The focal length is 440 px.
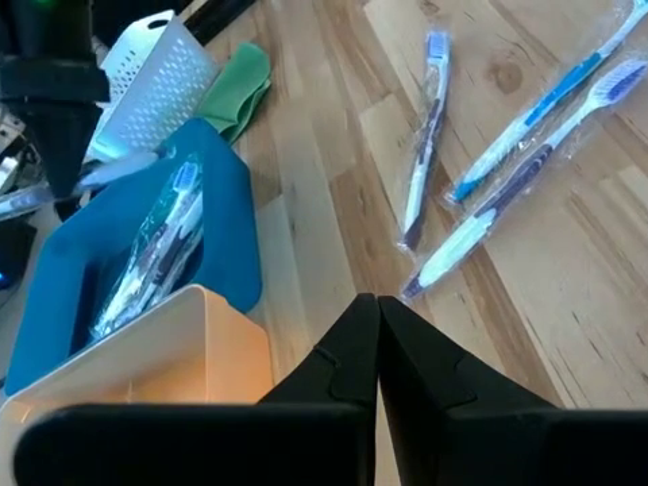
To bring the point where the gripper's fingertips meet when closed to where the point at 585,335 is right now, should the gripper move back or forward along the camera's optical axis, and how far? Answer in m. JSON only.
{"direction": "forward", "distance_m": 0.095}

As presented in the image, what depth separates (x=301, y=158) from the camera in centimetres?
39.3

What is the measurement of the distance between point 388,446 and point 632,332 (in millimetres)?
134

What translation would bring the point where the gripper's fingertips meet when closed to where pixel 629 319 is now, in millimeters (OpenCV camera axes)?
(128, 15, 87)

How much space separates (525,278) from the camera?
9.12 inches

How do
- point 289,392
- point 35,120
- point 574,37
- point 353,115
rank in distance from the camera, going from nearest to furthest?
point 289,392, point 35,120, point 574,37, point 353,115

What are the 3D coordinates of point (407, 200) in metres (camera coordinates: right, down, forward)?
(0.058, -0.029, 0.301)

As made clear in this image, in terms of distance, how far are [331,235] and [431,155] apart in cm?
9.3

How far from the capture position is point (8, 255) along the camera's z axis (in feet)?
10.488

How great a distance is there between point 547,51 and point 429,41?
9.1cm

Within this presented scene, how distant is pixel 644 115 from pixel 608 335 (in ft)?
0.410

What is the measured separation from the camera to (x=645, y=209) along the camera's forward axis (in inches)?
8.31

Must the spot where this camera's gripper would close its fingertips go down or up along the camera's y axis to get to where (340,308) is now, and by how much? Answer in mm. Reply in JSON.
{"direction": "down", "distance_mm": 25}

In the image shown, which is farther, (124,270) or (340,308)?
(124,270)

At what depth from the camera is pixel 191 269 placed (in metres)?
0.409

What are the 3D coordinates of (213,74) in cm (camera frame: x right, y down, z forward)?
(-14.1, -21.5, 56.5)

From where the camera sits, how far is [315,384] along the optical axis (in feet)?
0.207

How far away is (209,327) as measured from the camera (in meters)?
0.265

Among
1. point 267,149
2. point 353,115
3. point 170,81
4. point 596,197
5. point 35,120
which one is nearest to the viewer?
point 596,197

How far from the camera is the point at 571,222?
23.0cm

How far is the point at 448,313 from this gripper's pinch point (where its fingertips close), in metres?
0.154

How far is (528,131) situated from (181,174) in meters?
0.299

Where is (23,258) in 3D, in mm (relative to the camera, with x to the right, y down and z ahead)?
(-2226, 116, 3274)

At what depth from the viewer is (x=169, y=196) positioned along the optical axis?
42.5 centimetres

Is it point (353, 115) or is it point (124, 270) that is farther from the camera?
point (124, 270)

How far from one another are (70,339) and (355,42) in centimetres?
41.6

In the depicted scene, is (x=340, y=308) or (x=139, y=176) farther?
(x=139, y=176)
